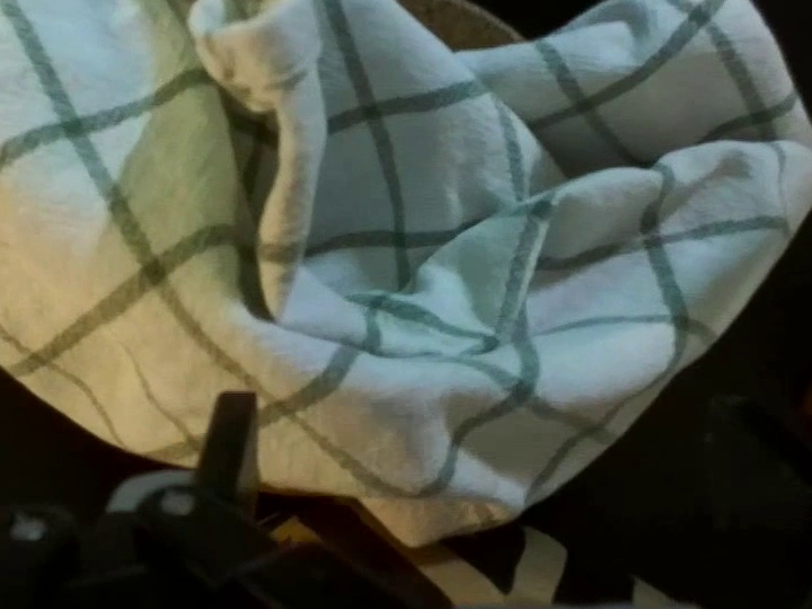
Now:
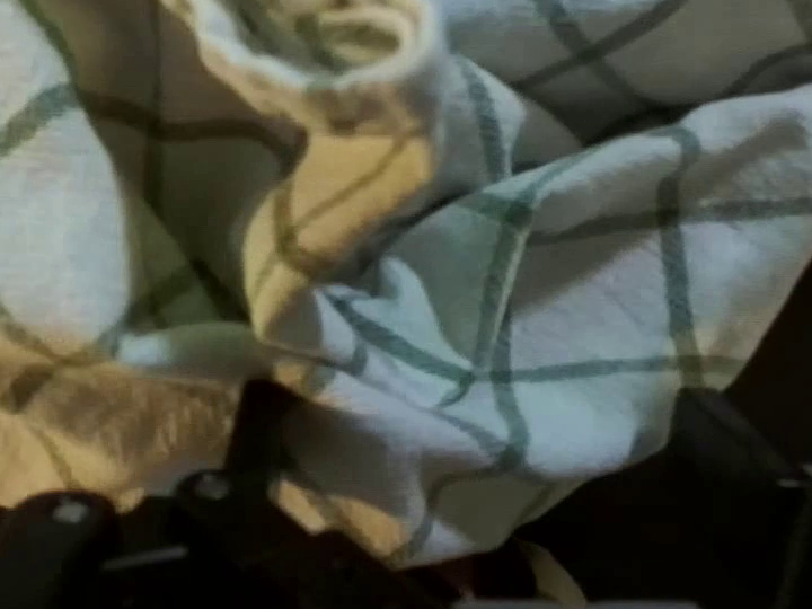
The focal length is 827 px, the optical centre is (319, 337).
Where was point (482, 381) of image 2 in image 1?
[503, 344]
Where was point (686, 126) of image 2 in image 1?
[663, 163]
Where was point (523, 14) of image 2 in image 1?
[537, 70]
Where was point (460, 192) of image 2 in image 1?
[482, 201]
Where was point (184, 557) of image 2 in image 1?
on the gripper
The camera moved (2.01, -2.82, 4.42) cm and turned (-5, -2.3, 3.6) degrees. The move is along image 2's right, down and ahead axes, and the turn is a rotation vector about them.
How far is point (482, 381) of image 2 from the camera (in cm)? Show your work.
In image 1: (503, 344)
Lens distortion: small
Without the rotation = (503, 344) rotated by (5, 2.3, -3.6) degrees = (537, 259)
Parallax in y = 259 - 381 = -122 px
Pixels from centre = 259 - 337 = -78 px
Depth = (focal length * move down - pixels from centre * move ahead) / parallax = (827 * (-2.82) - (-78) * 4.42) / (-122) = (-2332.14 - (-344.76)) / (-122) = -1987.38 / (-122) = 16.3 cm
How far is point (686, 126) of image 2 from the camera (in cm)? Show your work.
In image 1: (663, 163)
Lens distortion: small
Without the rotation = (663, 163) rotated by (5, 2.3, -3.6) degrees = (697, 59)
Parallax in y = 59 - 126 = -67 px
Pixels from centre = 59 - 337 = -278 px
Depth = (focal length * move down - pixels from centre * move ahead) / parallax = (827 * (-2.82) - (-278) * 4.42) / (-67) = (-2332.14 - (-1228.76)) / (-67) = -1103.38 / (-67) = 16.5 cm
